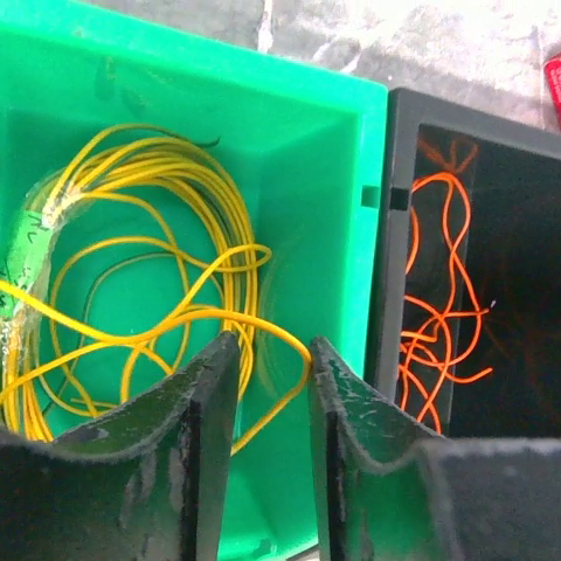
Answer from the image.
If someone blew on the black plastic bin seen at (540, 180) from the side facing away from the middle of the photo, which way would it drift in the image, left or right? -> left
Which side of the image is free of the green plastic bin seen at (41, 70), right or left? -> right
